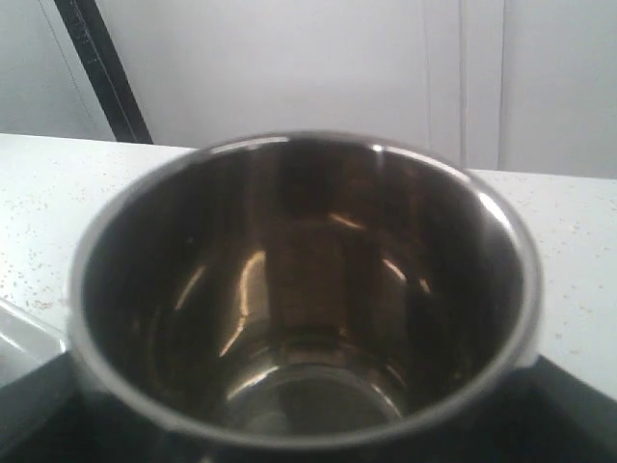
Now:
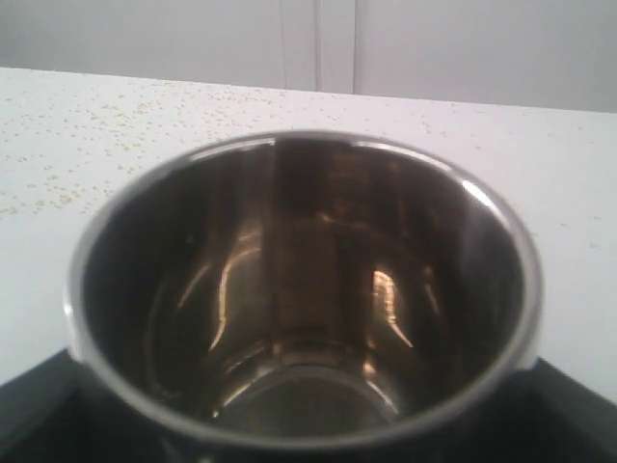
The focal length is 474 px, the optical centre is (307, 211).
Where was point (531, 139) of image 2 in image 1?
out of view
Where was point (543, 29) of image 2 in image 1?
out of view
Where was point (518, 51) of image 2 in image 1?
out of view
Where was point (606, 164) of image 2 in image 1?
out of view
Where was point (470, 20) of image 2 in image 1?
out of view
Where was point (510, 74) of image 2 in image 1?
out of view
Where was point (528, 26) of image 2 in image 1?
out of view
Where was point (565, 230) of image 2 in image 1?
out of view
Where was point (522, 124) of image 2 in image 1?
out of view
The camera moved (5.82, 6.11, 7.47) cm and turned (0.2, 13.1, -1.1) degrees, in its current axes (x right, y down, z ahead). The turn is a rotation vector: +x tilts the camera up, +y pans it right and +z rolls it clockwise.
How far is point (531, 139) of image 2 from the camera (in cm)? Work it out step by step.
Same point in image 1: out of view, so can't triangulate
Depth by eye ≈ 28.5 cm
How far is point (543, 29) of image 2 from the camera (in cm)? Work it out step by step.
Same point in image 1: out of view, so can't triangulate
Depth by eye ≈ 67.3 cm
